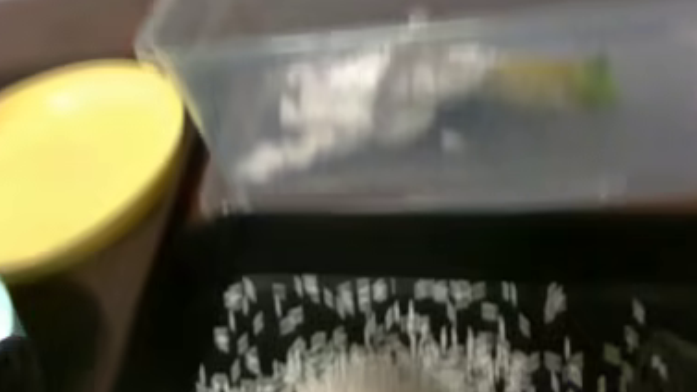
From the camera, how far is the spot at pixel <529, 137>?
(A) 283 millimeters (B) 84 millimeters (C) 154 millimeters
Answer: A
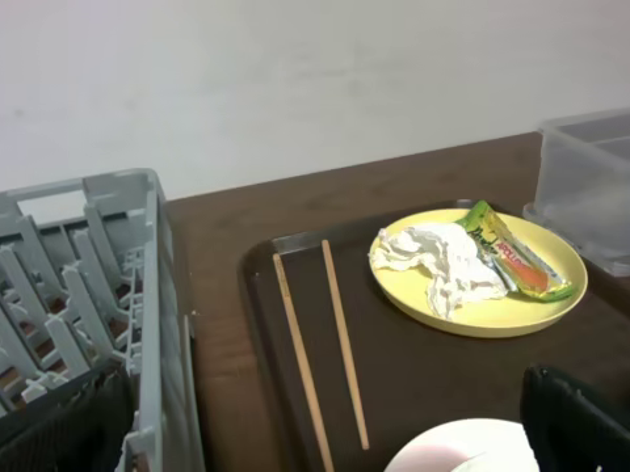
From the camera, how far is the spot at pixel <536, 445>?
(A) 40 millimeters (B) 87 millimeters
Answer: B
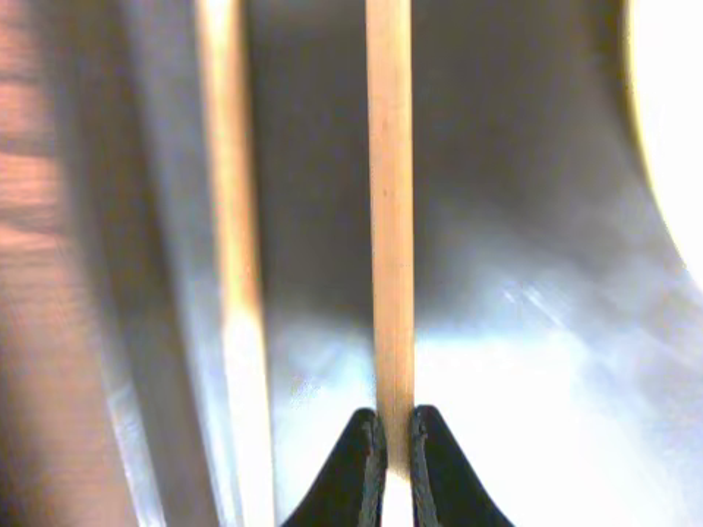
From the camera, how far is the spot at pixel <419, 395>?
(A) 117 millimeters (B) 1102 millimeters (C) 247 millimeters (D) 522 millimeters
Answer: A
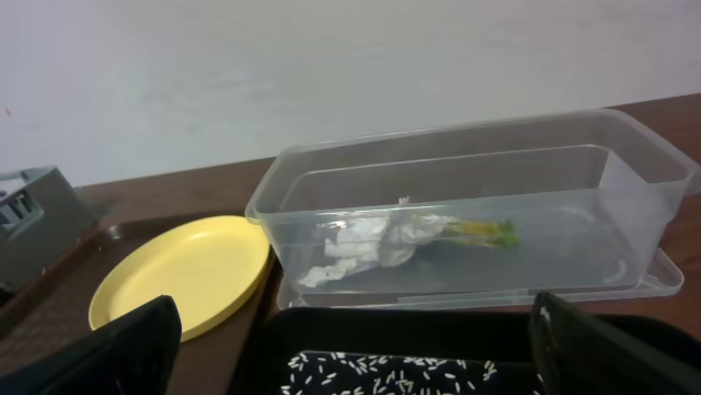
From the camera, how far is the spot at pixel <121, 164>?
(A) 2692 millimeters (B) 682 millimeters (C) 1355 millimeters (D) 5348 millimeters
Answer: B
